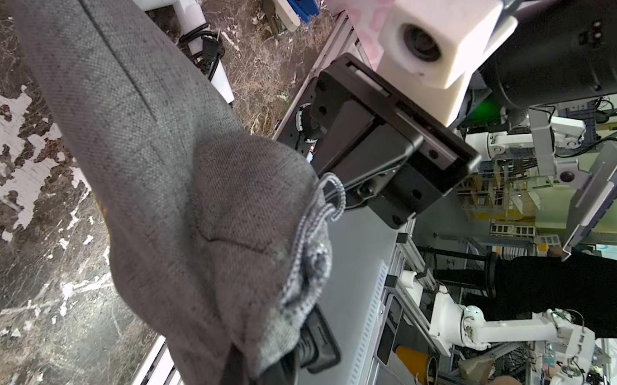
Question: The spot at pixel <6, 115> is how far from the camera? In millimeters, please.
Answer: 236

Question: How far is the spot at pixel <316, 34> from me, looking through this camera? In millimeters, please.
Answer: 635

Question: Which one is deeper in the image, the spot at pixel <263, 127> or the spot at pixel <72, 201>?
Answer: spot at pixel <263, 127>

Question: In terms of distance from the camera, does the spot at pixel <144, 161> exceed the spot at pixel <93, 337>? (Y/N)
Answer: N

